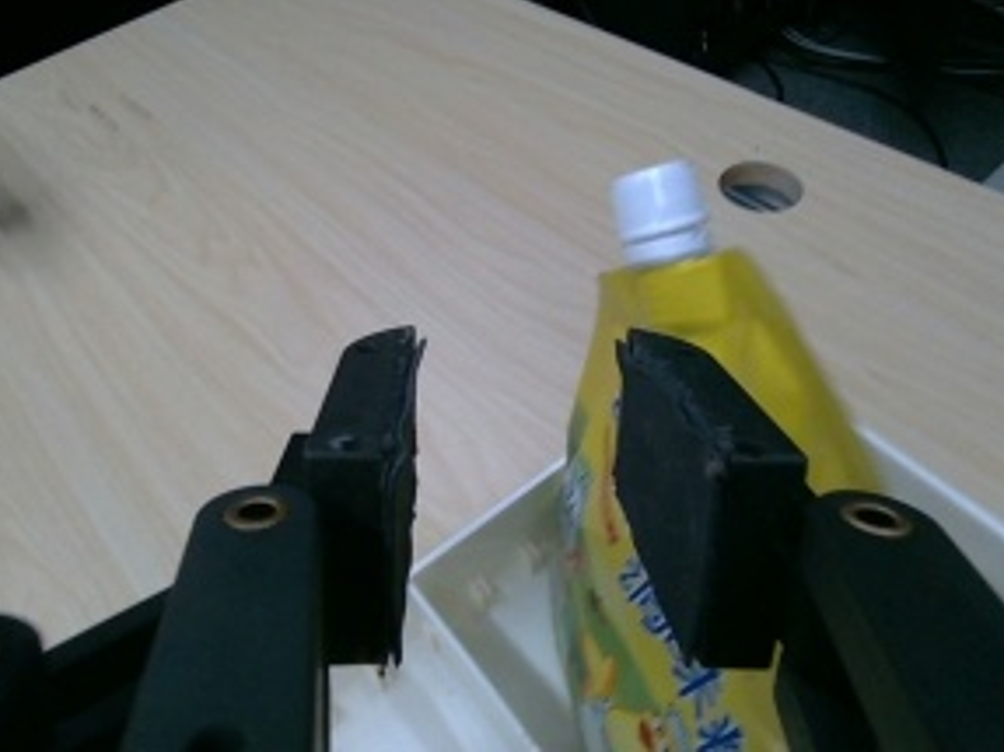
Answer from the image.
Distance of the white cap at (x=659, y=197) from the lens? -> 17.2 centimeters.
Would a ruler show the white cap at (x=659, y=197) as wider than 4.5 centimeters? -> No.
